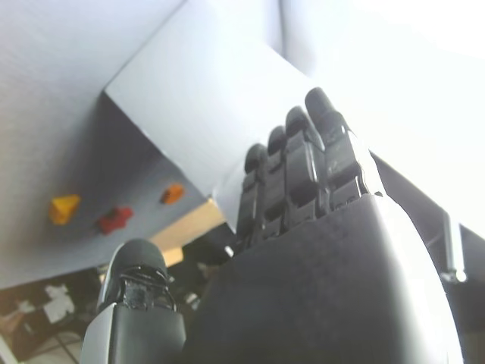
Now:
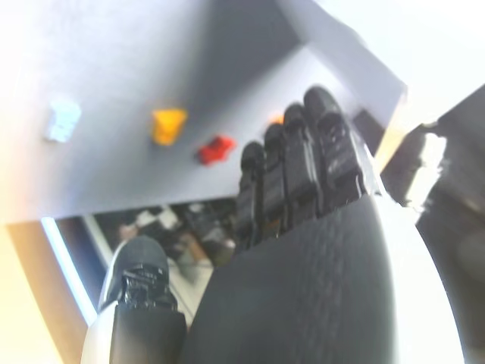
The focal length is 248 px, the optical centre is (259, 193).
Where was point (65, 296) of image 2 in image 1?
out of view
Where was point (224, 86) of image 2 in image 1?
[115, 173]
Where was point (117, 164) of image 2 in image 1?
[14, 246]
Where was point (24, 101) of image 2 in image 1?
out of view
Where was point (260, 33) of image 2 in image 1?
[140, 139]
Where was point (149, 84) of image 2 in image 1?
[46, 182]
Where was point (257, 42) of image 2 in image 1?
[139, 144]
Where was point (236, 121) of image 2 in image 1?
[131, 195]
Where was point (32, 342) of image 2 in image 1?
out of view
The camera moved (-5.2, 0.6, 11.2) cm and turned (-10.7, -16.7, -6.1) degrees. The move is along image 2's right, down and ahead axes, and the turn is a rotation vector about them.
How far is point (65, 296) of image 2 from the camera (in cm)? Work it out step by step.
Same point in image 1: out of view, so can't triangulate
Depth ≈ 46.4 cm
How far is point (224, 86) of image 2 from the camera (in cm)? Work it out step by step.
Same point in image 1: (115, 173)
Lens distortion: small
Without the rotation = (115, 173) rotated by (10.7, 16.7, 6.1) degrees = (201, 119)
Disparity in y = 119 − 86 = 33 px
Pixels from centre = 119 − 193 = -74 px
Depth = (focal length × move down − pixels from centre × move ahead) ÷ disparity = (248 × 0.6 − (-74) × 11.2) ÷ 33 = (148.8 − (-828.8)) ÷ 33 = 977.6 ÷ 33 = 29.6 cm
